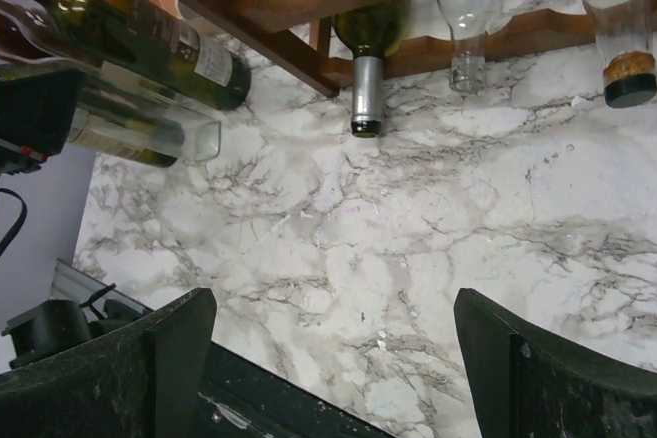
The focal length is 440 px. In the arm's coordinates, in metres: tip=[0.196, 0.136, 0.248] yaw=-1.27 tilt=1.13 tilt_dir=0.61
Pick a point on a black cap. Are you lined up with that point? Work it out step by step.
Black cap: at (633, 90)
Where the gripper would land if lowered vertically: (509, 305)
Gap right in the picture ≈ 0.098 m
Gap up in the picture ≈ 0.129 m
Picture right, in the arm's axes = (cos(yaw), sin(yaw)) = (cos(-1.27), sin(-1.27)) = (0.296, -0.955)
Picture up, in the arm's axes = (-sin(yaw), cos(yaw)) = (0.955, 0.296)
Move = gap right × picture right + gap up × picture up = 0.098 × (0.296, -0.955) + 0.129 × (0.955, 0.296) = (0.152, -0.055) m
Goal = tip + move = (0.196, 0.136) + (0.152, -0.055) = (0.348, 0.081) m
Distance to move = √(0.152² + (-0.055)²) = 0.162 m
Lined up (within 0.02 m)? 0.162 ≥ 0.02, so no
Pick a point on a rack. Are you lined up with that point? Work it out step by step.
Rack: at (541, 30)
Where the gripper would land if lowered vertically: (509, 305)
Gap right in the picture ≈ 0.046 m
Gap up in the picture ≈ 0.200 m
Picture right, in the arm's axes = (cos(yaw), sin(yaw)) = (cos(-1.27), sin(-1.27)) = (0.296, -0.955)
Picture up, in the arm's axes = (-sin(yaw), cos(yaw)) = (0.955, 0.296)
Move = gap right × picture right + gap up × picture up = 0.046 × (0.296, -0.955) + 0.200 × (0.955, 0.296) = (0.205, 0.015) m
Goal = tip + move = (0.196, 0.136) + (0.205, 0.015) = (0.401, 0.151) m
Distance to move = √(0.205² + 0.015²) = 0.206 m
Lined up (within 0.02 m)? 0.206 ≥ 0.02, so no
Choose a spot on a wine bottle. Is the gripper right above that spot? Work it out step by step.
Wine bottle: at (371, 25)
Where the gripper would land if lowered vertically: (509, 305)
Gap right in the picture ≈ -0.087 m
Gap up in the picture ≈ 0.246 m
Picture right, in the arm's axes = (cos(yaw), sin(yaw)) = (cos(-1.27), sin(-1.27)) = (0.296, -0.955)
Picture up, in the arm's axes = (-sin(yaw), cos(yaw)) = (0.955, 0.296)
Move = gap right × picture right + gap up × picture up = -0.087 × (0.296, -0.955) + 0.246 × (0.955, 0.296) = (0.209, 0.156) m
Goal = tip + move = (0.196, 0.136) + (0.209, 0.156) = (0.405, 0.292) m
Distance to move = √(0.209² + 0.156²) = 0.261 m
Lined up (within 0.02 m)? 0.261 ≥ 0.02, so no
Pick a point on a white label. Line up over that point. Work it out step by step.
White label: at (215, 57)
Where the gripper would land if lowered vertically: (509, 305)
Gap right in the picture ≈ -0.288 m
Gap up in the picture ≈ 0.283 m
Picture right, in the arm's axes = (cos(yaw), sin(yaw)) = (cos(-1.27), sin(-1.27)) = (0.296, -0.955)
Picture up, in the arm's axes = (-sin(yaw), cos(yaw)) = (0.955, 0.296)
Move = gap right × picture right + gap up × picture up = -0.288 × (0.296, -0.955) + 0.283 × (0.955, 0.296) = (0.185, 0.359) m
Goal = tip + move = (0.196, 0.136) + (0.185, 0.359) = (0.381, 0.495) m
Distance to move = √(0.185² + 0.359²) = 0.404 m
Lined up before the move (within 0.02 m)? 0.404 ≥ 0.02, so no
